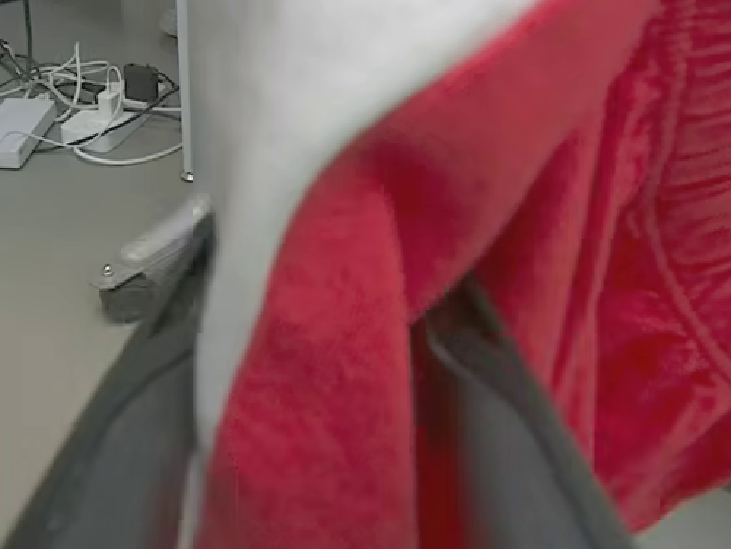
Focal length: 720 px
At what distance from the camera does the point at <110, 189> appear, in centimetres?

109.1

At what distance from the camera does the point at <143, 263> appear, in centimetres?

84.6

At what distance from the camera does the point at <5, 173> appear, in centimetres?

109.6

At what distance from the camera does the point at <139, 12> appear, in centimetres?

183.0

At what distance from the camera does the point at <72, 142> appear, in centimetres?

117.6

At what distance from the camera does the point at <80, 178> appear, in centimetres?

110.4

